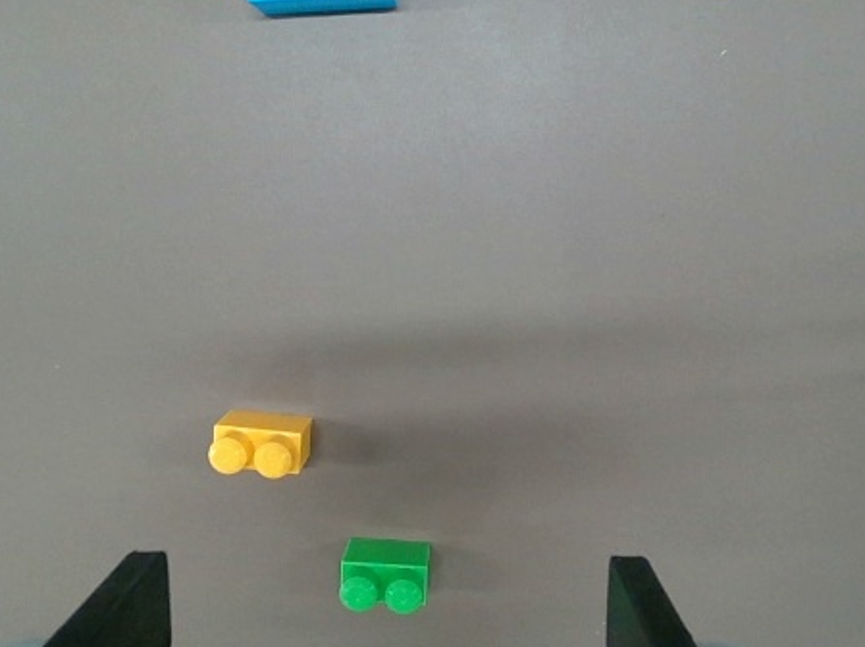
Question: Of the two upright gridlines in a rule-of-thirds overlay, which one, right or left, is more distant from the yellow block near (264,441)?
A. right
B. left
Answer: A

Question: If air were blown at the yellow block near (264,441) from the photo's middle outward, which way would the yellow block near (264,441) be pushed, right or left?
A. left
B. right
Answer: A

